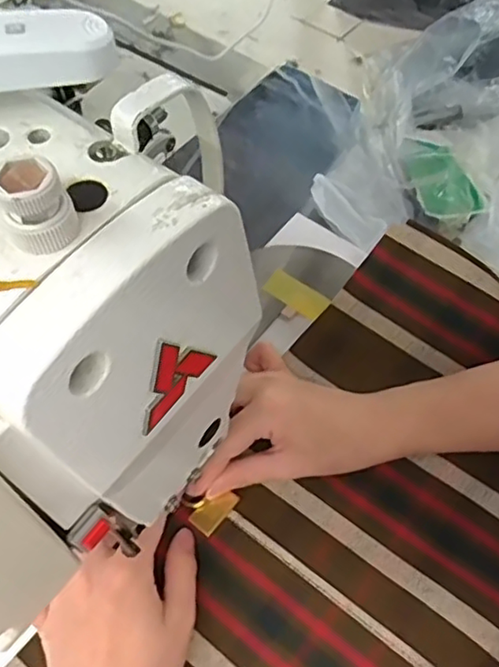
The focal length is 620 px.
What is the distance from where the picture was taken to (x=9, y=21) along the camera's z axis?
19.5cm

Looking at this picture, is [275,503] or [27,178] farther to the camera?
[275,503]

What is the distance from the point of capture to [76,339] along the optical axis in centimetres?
16.6

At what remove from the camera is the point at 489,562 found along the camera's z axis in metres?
0.370

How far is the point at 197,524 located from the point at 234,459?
5.0 centimetres

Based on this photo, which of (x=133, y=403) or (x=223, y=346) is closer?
(x=133, y=403)

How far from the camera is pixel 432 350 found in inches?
17.87

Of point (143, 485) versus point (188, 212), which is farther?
point (143, 485)

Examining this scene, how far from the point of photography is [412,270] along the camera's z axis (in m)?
0.482

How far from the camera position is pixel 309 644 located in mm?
346

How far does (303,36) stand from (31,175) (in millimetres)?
625

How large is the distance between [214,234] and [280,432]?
0.190m

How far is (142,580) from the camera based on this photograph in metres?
0.334

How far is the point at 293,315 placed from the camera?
0.475 metres

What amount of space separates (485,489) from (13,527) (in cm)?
30.8

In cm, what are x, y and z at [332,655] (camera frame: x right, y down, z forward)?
(4.7, 18.0, 34.2)

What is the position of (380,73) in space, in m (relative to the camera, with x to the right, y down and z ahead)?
(0.125, -0.247, 0.583)

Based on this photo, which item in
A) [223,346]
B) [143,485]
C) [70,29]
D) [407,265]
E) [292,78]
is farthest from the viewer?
[292,78]

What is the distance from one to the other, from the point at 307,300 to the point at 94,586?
253 millimetres

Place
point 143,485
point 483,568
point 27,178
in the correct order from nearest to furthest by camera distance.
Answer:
point 27,178
point 143,485
point 483,568

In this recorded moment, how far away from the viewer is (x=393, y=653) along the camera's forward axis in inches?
13.38

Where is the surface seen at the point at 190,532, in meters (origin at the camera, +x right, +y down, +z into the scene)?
(-0.036, 0.122, 0.381)

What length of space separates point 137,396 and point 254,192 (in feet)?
1.365
